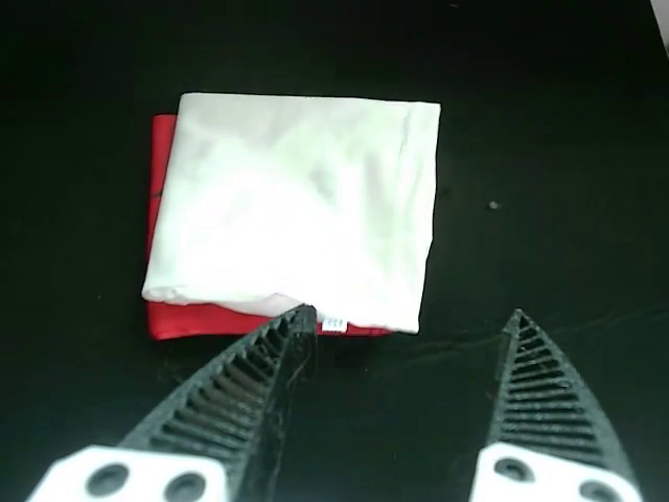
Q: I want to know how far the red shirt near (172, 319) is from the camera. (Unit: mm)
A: 280 millimetres
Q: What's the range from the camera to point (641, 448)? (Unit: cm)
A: 33.9 centimetres
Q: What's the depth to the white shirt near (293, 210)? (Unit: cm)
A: 30.0 centimetres
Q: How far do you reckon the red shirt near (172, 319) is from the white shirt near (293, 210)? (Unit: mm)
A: 97 millimetres
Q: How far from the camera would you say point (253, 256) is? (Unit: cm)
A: 28.5 centimetres
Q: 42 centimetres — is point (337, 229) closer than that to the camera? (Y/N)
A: Y
